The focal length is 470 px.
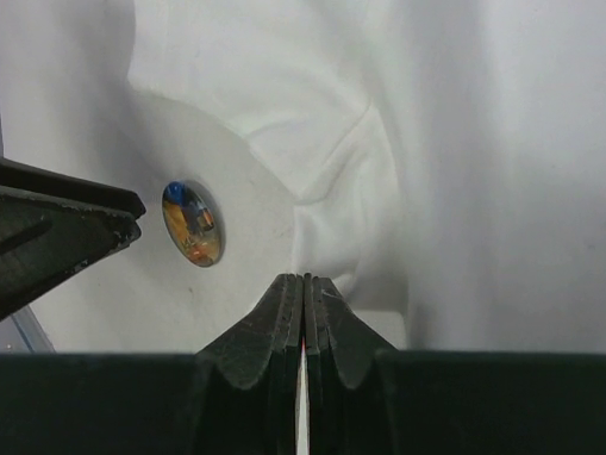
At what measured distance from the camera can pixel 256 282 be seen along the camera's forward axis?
20.1cm

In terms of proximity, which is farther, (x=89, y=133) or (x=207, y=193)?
(x=89, y=133)

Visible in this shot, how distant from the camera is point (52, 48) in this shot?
0.292 m

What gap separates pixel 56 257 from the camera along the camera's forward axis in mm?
200

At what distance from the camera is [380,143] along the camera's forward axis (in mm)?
138

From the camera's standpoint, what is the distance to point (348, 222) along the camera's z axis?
0.506ft

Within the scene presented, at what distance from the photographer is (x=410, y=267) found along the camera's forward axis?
0.142 metres

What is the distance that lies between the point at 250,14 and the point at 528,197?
0.111 metres

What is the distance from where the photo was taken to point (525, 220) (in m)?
0.114

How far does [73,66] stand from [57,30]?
1.05 inches

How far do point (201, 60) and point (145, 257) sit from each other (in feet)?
0.434

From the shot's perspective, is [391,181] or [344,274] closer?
[391,181]

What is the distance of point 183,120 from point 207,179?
1.13 inches

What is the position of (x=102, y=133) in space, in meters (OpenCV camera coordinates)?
(-0.117, -0.055, 0.272)

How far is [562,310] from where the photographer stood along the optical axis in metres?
0.114

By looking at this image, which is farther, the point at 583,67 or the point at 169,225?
the point at 169,225

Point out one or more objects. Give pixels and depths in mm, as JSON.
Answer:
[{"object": "white T-shirt", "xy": [474, 100], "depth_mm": 114}]

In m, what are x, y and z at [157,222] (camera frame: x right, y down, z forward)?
(-0.078, -0.003, 0.252)
